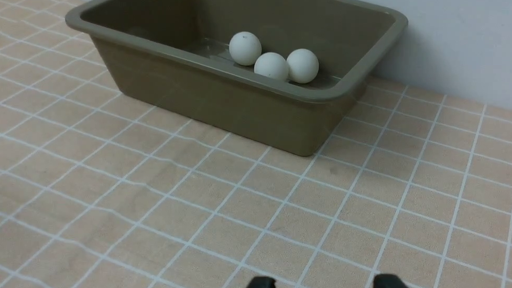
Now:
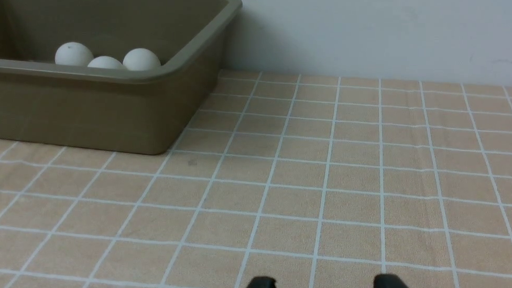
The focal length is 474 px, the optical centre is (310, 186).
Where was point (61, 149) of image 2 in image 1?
[226, 134]
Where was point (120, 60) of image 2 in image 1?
[285, 57]
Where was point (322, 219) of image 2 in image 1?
[445, 256]
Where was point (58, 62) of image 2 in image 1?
[232, 48]
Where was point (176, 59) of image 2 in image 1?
[344, 83]
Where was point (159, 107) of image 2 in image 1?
[319, 120]
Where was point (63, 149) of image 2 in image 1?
[228, 134]
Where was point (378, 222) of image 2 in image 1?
[500, 273]
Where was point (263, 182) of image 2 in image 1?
[394, 205]
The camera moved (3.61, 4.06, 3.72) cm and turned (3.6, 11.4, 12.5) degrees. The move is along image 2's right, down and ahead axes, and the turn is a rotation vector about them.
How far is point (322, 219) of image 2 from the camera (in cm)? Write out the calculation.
Match in image 1: (445, 256)
Lens distortion: small
With the camera's turn undone = (445, 256) rotated by (-3.6, -11.4, -12.5) degrees = (363, 263)
Disparity in y = 263 - 219 = 44 px
Pixels from centre = 263 - 186 = 77 px
Depth = (focal length * move down - pixels from centre * move ahead) / disparity = (474 * 4.06 - 77 * 3.72) / 44 = (1924.44 - 286.44) / 44 = 1638 / 44 = 37.2 cm
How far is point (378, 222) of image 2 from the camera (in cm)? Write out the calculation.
Match in image 1: (500, 273)
Lens distortion: small
With the camera's turn undone = (500, 273) rotated by (-3.6, -11.4, -12.5) degrees = (416, 266)
Disparity in y = 266 - 222 = 44 px
Pixels from centre = 266 - 186 = 80 px
Depth = (focal length * move down - pixels from centre * move ahead) / disparity = (474 * 4.06 - 80 * 3.72) / 44 = (1924.44 - 297.6) / 44 = 1626.84 / 44 = 37.0 cm
